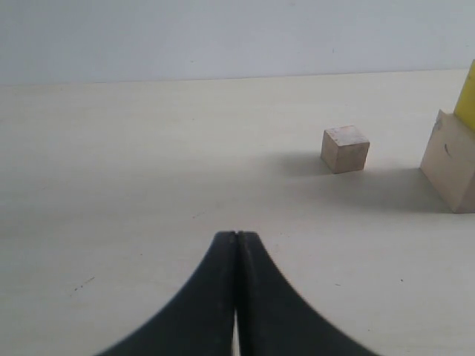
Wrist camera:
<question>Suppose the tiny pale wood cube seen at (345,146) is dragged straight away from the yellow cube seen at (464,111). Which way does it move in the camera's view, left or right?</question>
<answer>left</answer>
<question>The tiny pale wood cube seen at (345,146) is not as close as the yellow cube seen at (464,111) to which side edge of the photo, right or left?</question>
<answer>right</answer>
